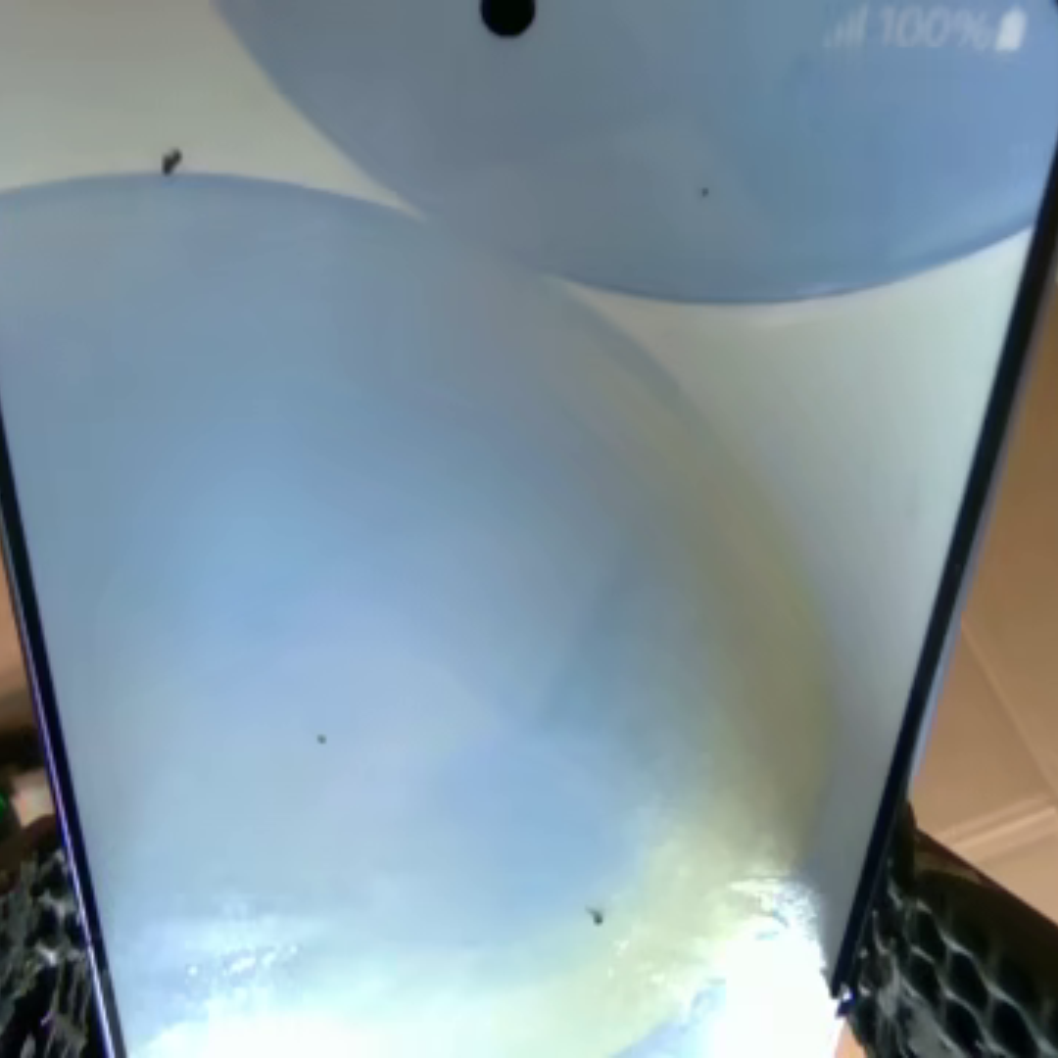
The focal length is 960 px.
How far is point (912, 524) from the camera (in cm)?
7.2
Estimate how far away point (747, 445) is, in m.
0.07
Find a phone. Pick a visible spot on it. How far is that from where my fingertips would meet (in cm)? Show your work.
Where the fingertips would meet: pixel (484, 868), depth: about 9.5 cm
Phone: pixel (501, 304), depth: about 6.7 cm
Ahead = object depth - fingertip depth = 6.7 - 9.5 = -2.8 cm
Right of the fingertips: about 0.1 cm
Down from the fingertips: about -4.9 cm
Distance = sqrt(ahead^2 + right^2 + down^2) = sqrt((-2.8)^2 + 0.1^2 + (-4.9)^2) = 5.6 cm
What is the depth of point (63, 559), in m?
0.07
